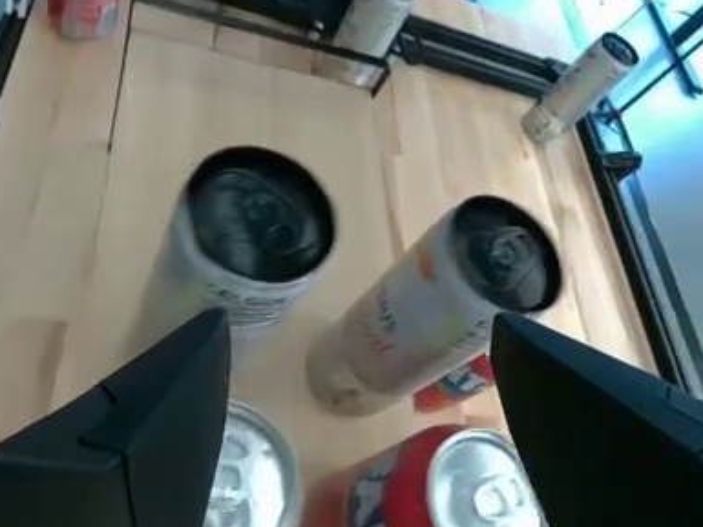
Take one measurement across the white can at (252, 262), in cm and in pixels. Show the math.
True size ≈ 5.3 cm
Edges: (166, 232), (311, 283)
Size in pixels = √((311 − 166)² + (283 − 232)²) = 154 px
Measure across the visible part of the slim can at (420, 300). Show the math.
True size ≈ 5.1 cm
Edges: (395, 265), (464, 361)
Size in pixels = √((464 − 395)² + (361 − 265)²) = 118 px
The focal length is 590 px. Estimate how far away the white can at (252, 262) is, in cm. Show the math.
Depth = focal length × true size / size in pixels = 590 × 5.3 / 154 = 20.3 cm
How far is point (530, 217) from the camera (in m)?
0.255
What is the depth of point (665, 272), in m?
2.236
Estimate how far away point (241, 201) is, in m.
0.202
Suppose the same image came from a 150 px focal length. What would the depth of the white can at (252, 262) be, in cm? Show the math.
Depth = focal length × true size / size in pixels = 150 × 5.3 / 154 = 5.2 cm
